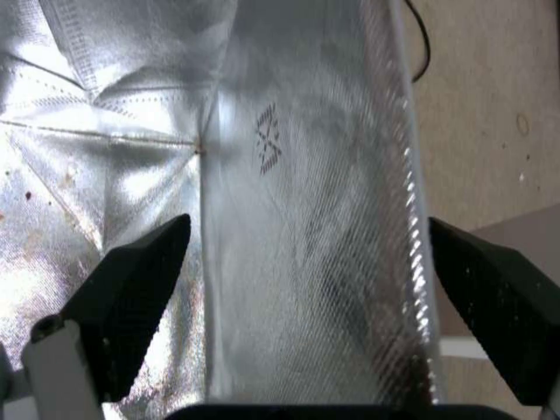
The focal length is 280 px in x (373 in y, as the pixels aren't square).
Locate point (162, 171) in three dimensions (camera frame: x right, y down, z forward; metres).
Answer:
(-0.131, -0.032, 0.314)

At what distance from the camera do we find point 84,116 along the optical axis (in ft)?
0.94

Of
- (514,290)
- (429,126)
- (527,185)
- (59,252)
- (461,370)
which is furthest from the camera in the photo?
(527,185)

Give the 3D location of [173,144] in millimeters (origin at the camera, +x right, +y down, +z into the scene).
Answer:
(-121, -56, 320)

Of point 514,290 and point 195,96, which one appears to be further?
point 195,96

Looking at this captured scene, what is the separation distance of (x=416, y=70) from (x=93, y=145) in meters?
0.52

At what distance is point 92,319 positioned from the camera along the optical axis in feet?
0.22

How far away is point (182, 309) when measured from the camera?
30.2cm

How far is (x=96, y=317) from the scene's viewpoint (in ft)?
0.22

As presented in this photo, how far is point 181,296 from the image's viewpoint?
303 millimetres

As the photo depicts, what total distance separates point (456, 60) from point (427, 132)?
176mm

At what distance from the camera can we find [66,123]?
285 mm

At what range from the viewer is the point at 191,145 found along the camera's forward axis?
329 mm

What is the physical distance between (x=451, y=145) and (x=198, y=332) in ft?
1.61

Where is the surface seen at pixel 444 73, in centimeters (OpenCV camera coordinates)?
(32.0, -20.1, 54.4)

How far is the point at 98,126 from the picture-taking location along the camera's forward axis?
29.7 centimetres

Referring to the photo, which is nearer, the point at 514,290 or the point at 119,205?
the point at 514,290

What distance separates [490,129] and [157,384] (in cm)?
67.3

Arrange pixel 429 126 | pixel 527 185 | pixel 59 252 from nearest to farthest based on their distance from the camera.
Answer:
pixel 59 252 → pixel 429 126 → pixel 527 185

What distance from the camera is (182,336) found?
299 mm

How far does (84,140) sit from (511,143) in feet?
2.50

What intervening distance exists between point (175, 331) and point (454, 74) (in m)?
0.60

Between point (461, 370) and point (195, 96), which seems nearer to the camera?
point (195, 96)
